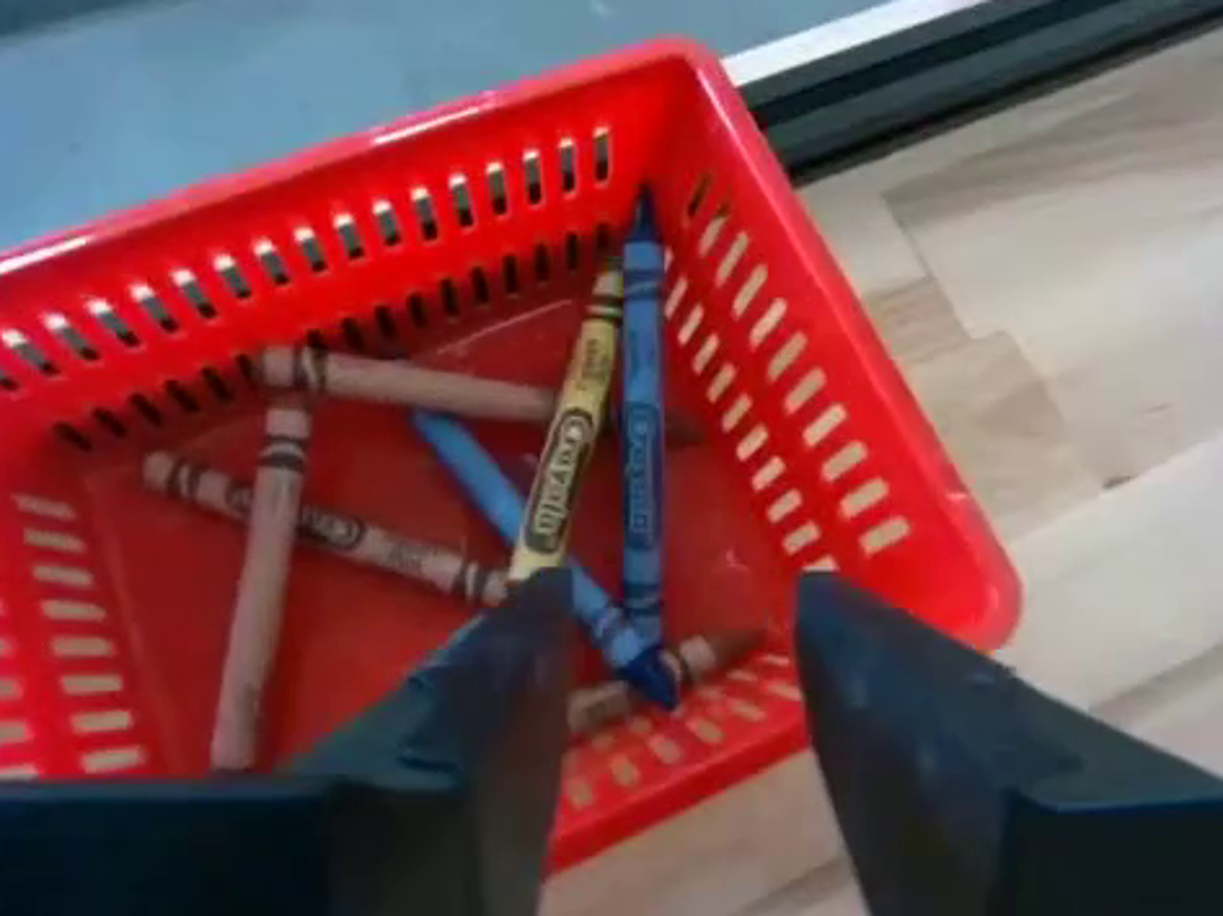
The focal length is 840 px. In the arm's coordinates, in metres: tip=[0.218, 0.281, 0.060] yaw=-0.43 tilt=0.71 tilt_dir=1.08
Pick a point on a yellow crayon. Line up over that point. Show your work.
Yellow crayon: at (583, 399)
Going straight down, the gripper lands at: (649, 658)
Gap right in the picture ≈ -0.014 m
Gap up in the picture ≈ 0.049 m
Picture right, in the arm's axes = (cos(yaw), sin(yaw)) = (cos(-0.43), sin(-0.43)) = (0.909, -0.417)
Picture up, in the arm's axes = (-sin(yaw), cos(yaw)) = (0.417, 0.909)
Move = gap right · picture right + gap up · picture up = -0.014 · (0.909, -0.417) + 0.049 · (0.417, 0.909) = (0.008, 0.050) m
Target = tip + move = (0.218, 0.281) + (0.008, 0.050) = (0.226, 0.331) m
Distance to move = √(0.008² + 0.050²) = 0.051 m
Already lined up (within 0.02 m)? 0.051 ≥ 0.02, so no
